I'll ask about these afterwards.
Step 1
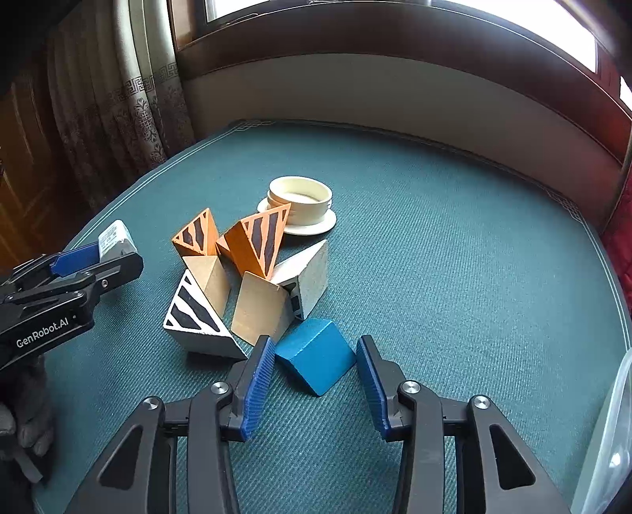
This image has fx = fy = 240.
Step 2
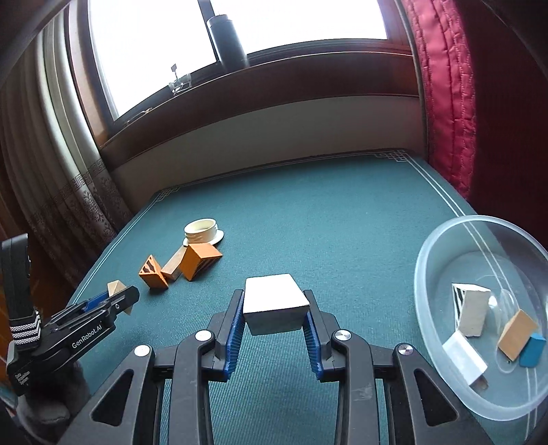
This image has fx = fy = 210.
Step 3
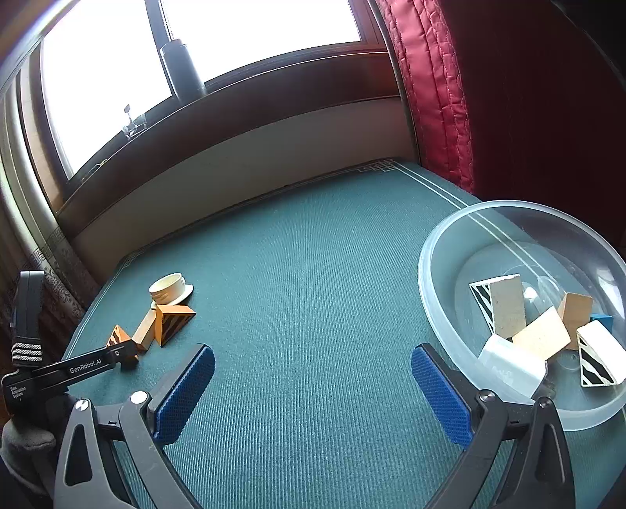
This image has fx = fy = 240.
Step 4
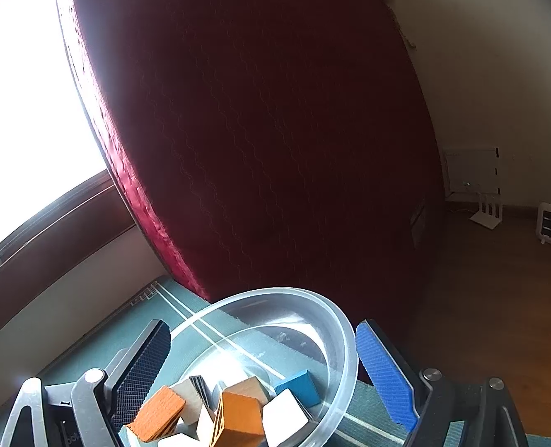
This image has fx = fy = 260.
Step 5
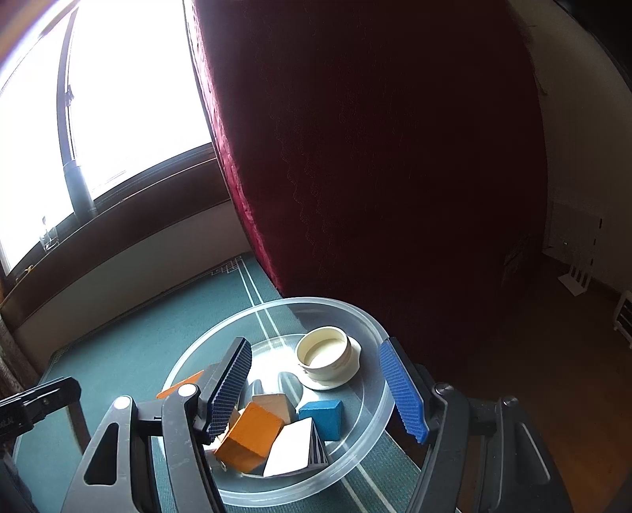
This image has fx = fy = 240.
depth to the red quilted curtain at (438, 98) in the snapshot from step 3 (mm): 249
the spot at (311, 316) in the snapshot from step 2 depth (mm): 92
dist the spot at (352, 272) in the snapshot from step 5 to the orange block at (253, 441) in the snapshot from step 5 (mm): 323
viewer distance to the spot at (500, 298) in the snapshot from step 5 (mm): 809
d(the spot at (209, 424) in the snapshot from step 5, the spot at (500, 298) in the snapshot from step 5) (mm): 1097
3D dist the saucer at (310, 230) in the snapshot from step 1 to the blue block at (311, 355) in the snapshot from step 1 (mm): 101
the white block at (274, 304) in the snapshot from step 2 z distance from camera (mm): 99
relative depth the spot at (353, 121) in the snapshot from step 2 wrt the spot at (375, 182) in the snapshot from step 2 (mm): 83
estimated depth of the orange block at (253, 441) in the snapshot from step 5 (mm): 133
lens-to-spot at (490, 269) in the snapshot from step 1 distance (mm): 161
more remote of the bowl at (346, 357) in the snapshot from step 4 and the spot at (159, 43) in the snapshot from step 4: spot at (159, 43) in the snapshot from step 4
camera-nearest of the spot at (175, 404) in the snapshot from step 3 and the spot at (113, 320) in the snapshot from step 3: spot at (175, 404) in the snapshot from step 3
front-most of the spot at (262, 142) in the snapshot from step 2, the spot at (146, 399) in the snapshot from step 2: spot at (146, 399) in the snapshot from step 2
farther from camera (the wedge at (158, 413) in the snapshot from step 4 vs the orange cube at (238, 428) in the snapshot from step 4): wedge
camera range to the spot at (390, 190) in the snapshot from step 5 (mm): 390
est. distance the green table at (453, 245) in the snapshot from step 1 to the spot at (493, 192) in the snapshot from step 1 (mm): 150
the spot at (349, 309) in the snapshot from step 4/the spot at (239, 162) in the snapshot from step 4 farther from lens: spot at (349, 309) in the snapshot from step 4
